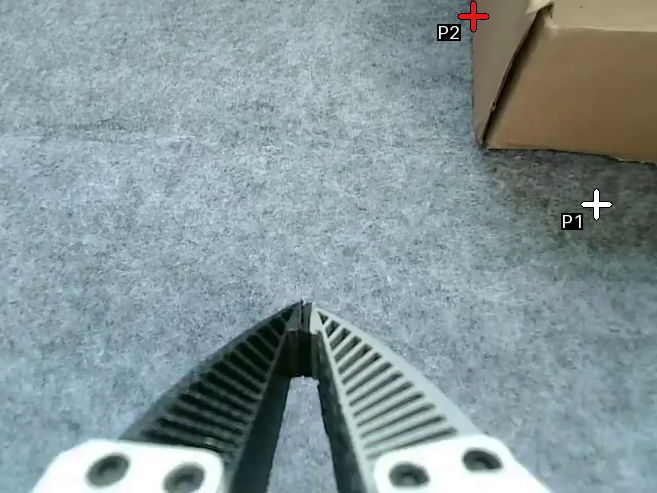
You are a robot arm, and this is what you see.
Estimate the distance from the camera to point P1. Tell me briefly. Somewhere near 165 mm.
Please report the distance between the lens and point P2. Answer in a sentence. The camera is 195 mm from point P2.
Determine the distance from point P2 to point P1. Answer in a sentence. It comes to 93 mm.
